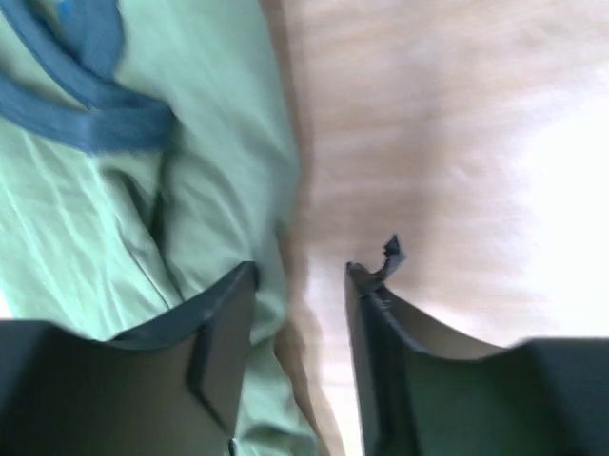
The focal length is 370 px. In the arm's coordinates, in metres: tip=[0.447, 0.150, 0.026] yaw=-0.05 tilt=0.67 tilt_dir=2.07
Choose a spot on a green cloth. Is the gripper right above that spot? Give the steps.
Green cloth: at (112, 237)
Spot straight below the gripper: (309, 261)
Gap right in the image ≈ -0.088 m
Gap up in the image ≈ 0.005 m
Image right, in the arm's axes = (cos(yaw), sin(yaw)) = (cos(-0.05), sin(-0.05)) = (0.999, -0.050)
Image up, in the arm's axes = (-sin(yaw), cos(yaw)) = (0.050, 0.999)
Move = gap right · image right + gap up · image up = -0.088 · (0.999, -0.050) + 0.005 · (0.050, 0.999) = (-0.088, 0.009) m
Target = tip + move = (0.447, 0.150) + (-0.088, 0.009) = (0.359, 0.159) m
Distance to move = √((-0.088)² + 0.009²) = 0.088 m
Lined up (within 0.02 m)? 0.088 ≥ 0.02, so no
